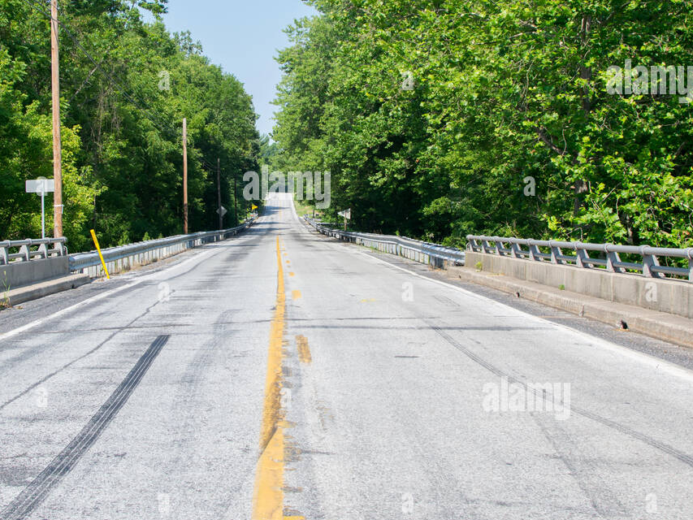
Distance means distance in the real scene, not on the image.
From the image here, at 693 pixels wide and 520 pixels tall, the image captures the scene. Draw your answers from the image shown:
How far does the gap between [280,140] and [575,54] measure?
5263cm

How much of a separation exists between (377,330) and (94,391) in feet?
17.3

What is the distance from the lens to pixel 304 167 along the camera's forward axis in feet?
245

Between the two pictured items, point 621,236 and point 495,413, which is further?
point 621,236

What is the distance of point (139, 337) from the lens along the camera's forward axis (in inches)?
425

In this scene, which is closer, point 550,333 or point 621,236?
point 550,333

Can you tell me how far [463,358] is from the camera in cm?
935

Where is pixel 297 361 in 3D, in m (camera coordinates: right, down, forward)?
(-0.58, 1.20, 8.90)

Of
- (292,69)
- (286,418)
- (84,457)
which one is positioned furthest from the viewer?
(292,69)

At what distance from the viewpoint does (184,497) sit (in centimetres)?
446

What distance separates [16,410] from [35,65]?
43441 millimetres

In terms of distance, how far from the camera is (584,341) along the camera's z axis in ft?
35.8

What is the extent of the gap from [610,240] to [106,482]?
1952cm

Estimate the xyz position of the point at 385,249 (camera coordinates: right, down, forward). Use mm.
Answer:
(2239, -665, 44246)

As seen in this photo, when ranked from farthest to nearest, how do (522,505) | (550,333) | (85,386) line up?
(550,333) > (85,386) > (522,505)

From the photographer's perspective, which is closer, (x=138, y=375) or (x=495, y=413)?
(x=495, y=413)

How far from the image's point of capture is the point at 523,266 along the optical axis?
19.9 meters

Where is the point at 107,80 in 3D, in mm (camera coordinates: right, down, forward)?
(-17434, -13077, 53063)

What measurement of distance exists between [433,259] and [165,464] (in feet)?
82.7

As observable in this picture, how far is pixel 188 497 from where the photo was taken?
4.46 metres

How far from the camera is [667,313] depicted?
40.7 ft

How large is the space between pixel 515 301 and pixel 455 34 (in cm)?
1231

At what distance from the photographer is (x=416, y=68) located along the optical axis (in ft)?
86.7
